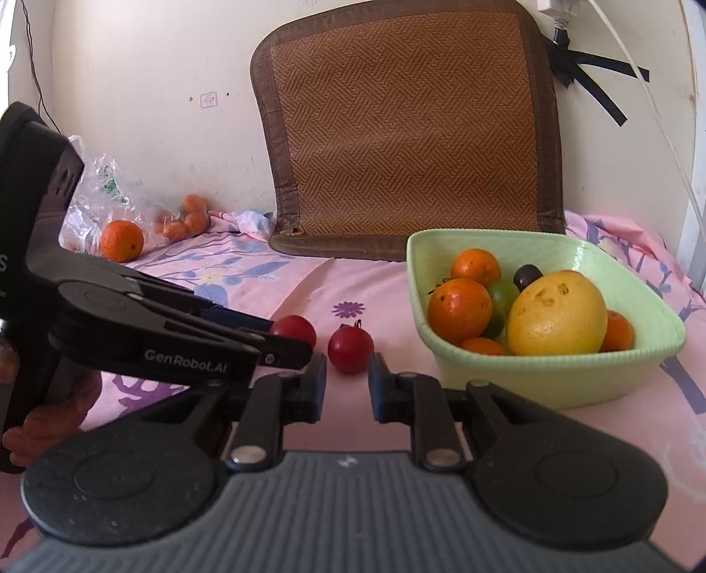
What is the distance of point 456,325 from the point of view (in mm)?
174

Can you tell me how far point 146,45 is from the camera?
1.336 feet

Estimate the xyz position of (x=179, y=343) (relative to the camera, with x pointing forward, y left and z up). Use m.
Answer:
(0.104, 0.058, -0.022)

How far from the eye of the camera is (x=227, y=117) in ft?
1.459

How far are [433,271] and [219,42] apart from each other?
46.7 centimetres

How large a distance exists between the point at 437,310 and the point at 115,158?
0.704m

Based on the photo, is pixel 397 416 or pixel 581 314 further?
pixel 581 314

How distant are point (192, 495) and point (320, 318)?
0.216 m

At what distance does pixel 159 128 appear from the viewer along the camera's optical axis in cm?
48.3

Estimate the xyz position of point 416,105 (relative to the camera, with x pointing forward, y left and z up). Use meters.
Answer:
(0.352, -0.087, 0.214)

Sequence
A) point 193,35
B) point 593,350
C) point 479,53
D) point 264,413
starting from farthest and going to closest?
point 193,35, point 479,53, point 593,350, point 264,413

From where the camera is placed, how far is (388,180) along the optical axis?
16.07 inches

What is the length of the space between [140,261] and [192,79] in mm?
308

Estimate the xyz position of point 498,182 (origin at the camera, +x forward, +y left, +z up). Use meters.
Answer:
(0.360, -0.188, 0.122)

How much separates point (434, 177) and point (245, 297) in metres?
0.265

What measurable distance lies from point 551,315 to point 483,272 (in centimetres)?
9.5

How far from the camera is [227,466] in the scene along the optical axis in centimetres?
5.2

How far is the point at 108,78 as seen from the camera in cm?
45.6

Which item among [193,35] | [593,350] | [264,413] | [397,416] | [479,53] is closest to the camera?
[264,413]

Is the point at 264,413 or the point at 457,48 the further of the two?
the point at 457,48

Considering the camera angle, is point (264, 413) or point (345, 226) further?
point (345, 226)

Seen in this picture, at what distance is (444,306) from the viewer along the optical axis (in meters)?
0.180

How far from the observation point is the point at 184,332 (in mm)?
116
